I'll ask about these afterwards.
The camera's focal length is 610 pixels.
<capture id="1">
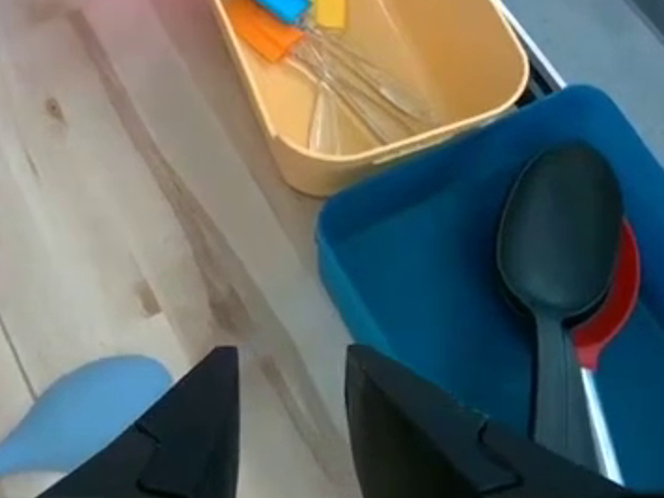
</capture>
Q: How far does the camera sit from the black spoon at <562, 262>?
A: The black spoon at <562, 262> is at a depth of 35.6 cm.
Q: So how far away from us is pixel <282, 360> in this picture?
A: In this image, the depth of pixel <282, 360> is roughly 35.1 cm.
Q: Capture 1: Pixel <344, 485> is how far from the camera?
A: In camera coordinates, pixel <344, 485> has a depth of 33.4 cm.
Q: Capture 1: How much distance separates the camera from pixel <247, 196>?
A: In camera coordinates, pixel <247, 196> has a depth of 38.2 cm.
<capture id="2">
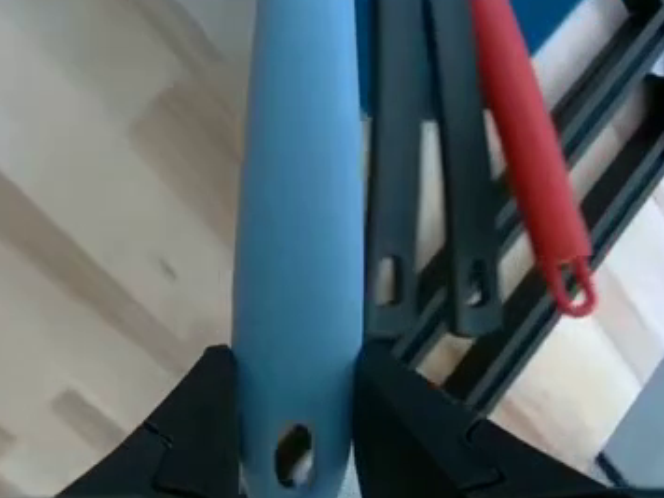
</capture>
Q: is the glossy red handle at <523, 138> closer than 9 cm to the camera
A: no
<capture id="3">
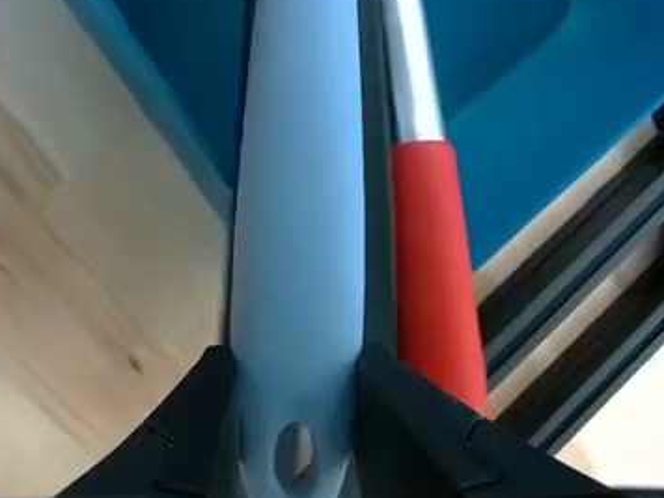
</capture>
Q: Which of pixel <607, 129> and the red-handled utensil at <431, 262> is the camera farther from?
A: When pixel <607, 129> and the red-handled utensil at <431, 262> are compared by camera distance, the farther is pixel <607, 129>.
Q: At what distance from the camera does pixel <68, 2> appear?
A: Pixel <68, 2> appears at a camera distance of 17.1 cm.
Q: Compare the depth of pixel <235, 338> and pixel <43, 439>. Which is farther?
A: Of pixel <235, 338> and pixel <43, 439>, the more remote from the camera is pixel <43, 439>.
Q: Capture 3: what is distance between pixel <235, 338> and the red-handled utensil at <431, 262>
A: The red-handled utensil at <431, 262> lies at a distance from pixel <235, 338> of about 6.8 cm.
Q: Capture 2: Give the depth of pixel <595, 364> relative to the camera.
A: The camera sees pixel <595, 364> at a depth of 38.8 cm.
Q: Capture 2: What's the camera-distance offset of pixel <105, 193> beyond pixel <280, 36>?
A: The depth of pixel <105, 193> minus the depth of pixel <280, 36> comes out to 13.3 cm.
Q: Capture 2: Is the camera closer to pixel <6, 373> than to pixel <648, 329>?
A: yes
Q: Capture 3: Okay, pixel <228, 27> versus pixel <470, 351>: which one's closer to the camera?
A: Between pixel <228, 27> and pixel <470, 351>, the lens is nearest to pixel <470, 351>.
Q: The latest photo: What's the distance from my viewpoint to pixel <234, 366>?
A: The camera's distance to pixel <234, 366> comes out to 9.4 cm.
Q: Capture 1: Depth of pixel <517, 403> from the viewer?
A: The photo places pixel <517, 403> at a depth of 36.3 cm.
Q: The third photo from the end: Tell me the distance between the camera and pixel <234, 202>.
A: The distance between the lens and pixel <234, 202> is 37.9 cm.
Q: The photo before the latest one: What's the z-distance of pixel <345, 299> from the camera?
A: Seen from the camera, pixel <345, 299> lies at a depth of 10.1 cm.
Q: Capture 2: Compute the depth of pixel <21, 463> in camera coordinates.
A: The camera's distance to pixel <21, 463> comes out to 22.5 cm.
